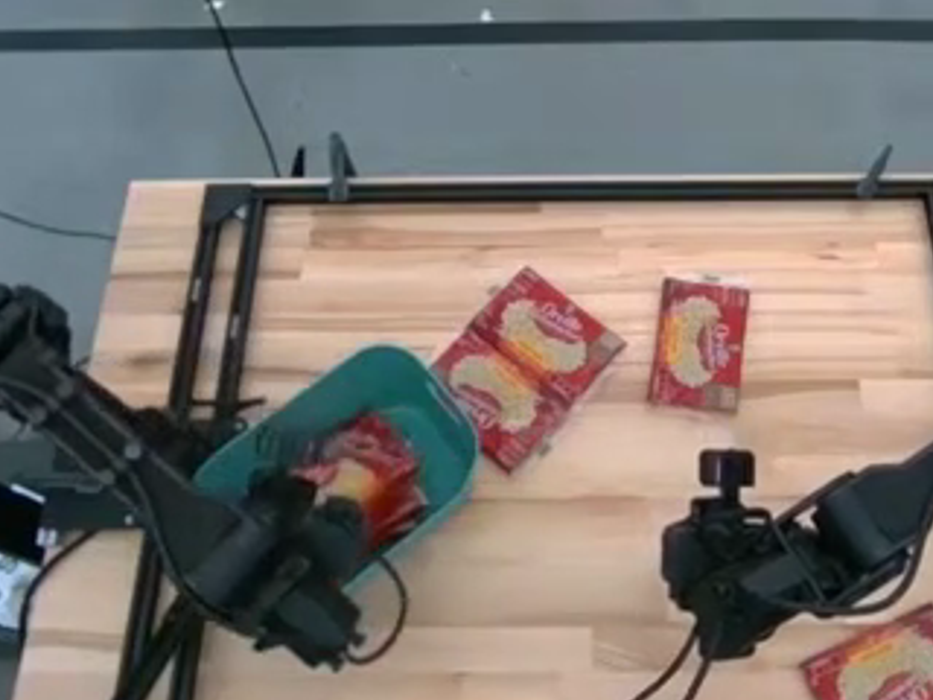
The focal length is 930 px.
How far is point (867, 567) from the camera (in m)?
0.665
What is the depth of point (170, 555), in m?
0.617
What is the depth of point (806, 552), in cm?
69.1
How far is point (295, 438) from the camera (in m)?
0.795
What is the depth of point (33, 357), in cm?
62.6
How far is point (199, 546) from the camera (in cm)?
62.1
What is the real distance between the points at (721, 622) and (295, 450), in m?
0.382
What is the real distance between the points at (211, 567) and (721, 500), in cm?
42.3
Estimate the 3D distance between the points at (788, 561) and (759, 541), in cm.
7.4
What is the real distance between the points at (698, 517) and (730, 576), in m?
0.148
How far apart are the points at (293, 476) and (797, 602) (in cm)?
43.9
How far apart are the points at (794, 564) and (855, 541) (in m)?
0.050
